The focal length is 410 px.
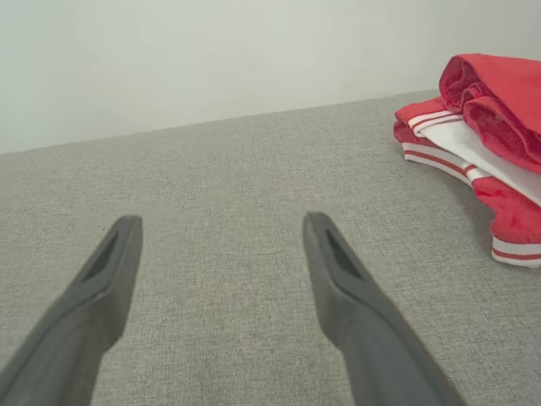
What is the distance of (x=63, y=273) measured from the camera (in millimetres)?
244

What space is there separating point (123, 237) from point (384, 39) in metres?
0.582

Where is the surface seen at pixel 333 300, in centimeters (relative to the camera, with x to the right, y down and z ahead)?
(1.3, 2.0, 8.6)

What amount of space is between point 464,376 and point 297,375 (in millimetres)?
74

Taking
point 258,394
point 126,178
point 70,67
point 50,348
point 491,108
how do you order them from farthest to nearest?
point 70,67, point 126,178, point 491,108, point 258,394, point 50,348

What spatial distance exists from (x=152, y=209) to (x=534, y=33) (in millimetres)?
605

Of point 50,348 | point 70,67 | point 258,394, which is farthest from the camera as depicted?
point 70,67

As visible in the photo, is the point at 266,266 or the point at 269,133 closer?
the point at 266,266

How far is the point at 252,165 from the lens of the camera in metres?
0.344

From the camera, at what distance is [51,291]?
23.3 cm

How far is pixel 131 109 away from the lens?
0.607m

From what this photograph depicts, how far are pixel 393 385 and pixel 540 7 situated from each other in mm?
693

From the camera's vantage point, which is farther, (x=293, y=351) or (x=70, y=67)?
(x=70, y=67)

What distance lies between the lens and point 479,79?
0.281 metres

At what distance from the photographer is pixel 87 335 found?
73mm

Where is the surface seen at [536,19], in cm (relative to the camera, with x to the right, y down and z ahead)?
(37.0, -25.6, 59.4)

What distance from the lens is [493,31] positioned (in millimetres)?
598

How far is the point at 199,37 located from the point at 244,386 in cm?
50.4

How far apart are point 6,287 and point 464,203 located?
29.8 cm

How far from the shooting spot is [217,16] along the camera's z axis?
1.825 feet

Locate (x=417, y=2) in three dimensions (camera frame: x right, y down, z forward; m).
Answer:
(0.198, -0.271, 0.570)

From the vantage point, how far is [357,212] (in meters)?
0.277

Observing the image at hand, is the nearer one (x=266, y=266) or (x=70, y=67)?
(x=266, y=266)
